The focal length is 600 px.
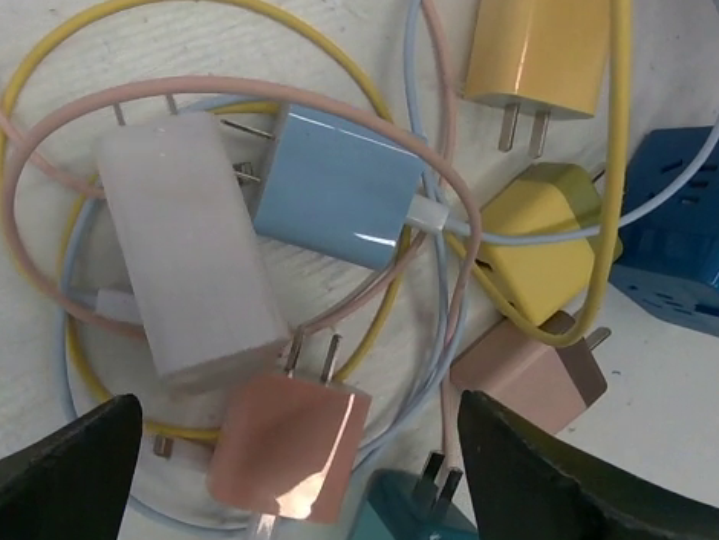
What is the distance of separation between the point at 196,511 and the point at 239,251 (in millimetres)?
108

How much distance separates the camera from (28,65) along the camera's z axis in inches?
6.20

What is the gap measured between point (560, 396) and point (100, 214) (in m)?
0.167

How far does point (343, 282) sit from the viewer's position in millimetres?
205

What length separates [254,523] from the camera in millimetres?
185

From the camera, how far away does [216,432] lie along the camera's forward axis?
19.4 centimetres

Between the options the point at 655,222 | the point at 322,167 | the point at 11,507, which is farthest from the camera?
the point at 655,222

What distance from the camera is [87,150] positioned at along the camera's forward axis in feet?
0.550

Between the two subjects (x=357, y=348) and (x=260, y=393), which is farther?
(x=357, y=348)

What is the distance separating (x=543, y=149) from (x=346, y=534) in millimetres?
163

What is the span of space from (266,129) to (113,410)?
10.0 cm

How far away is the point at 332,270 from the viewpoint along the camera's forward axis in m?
0.203

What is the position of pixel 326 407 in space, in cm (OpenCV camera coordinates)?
(-1.0, 4.1, 17.7)

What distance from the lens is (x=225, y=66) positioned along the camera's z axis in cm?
17.9

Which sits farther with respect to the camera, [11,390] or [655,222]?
[655,222]

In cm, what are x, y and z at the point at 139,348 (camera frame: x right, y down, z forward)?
(-6.9, 2.4, 18.3)

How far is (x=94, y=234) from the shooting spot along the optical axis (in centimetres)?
17.2
